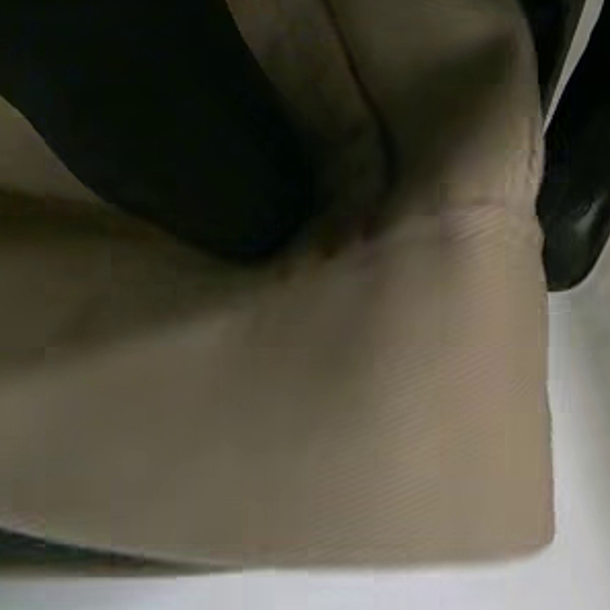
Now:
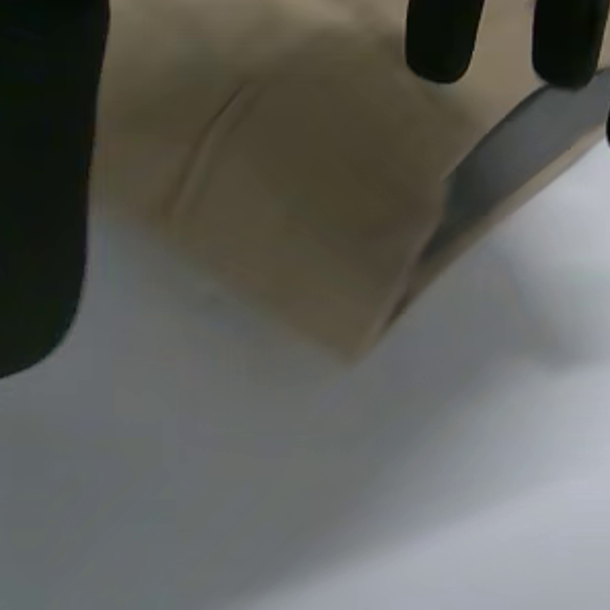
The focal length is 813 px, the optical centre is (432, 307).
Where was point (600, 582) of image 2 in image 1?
out of view
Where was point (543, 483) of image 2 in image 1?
out of view
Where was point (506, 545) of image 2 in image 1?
out of view
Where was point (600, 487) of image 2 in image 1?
out of view
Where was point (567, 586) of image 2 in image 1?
out of view
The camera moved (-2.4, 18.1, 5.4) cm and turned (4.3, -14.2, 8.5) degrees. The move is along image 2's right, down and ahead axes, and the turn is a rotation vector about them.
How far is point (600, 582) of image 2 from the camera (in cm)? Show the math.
In image 1: out of view, so can't triangulate
Depth by eye: about 17.1 cm
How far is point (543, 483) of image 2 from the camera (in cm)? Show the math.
In image 1: out of view, so can't triangulate
Depth by eye: about 17.4 cm
